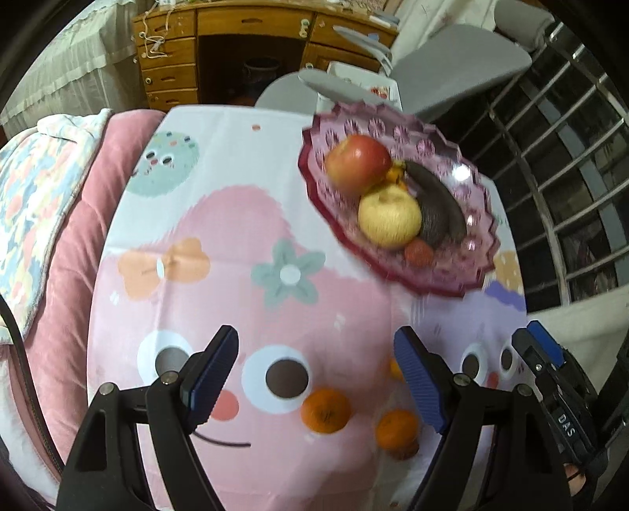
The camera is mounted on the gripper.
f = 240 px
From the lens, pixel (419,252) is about 22.5 cm away.
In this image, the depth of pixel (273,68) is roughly 101.8 cm.
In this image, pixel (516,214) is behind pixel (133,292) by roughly 26.2 cm.
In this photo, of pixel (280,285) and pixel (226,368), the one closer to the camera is pixel (226,368).
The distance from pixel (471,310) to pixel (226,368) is 31.9 cm.
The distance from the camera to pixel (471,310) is 28.2 cm.
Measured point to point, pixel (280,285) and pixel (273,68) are 139.5 cm apart.
